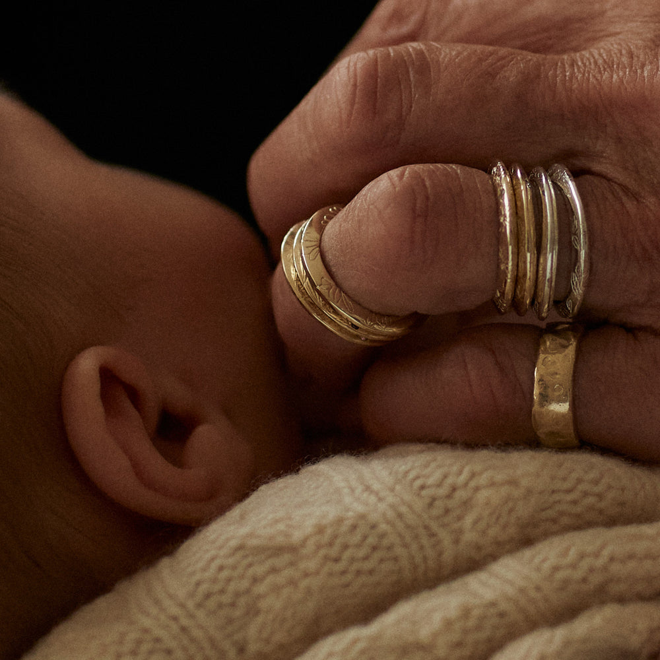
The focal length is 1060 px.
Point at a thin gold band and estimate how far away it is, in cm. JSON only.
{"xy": [575, 240], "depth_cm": 15.0}
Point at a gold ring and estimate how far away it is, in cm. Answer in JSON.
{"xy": [537, 240], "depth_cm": 14.8}
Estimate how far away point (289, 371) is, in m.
0.185
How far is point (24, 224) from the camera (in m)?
0.163
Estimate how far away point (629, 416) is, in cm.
15.3
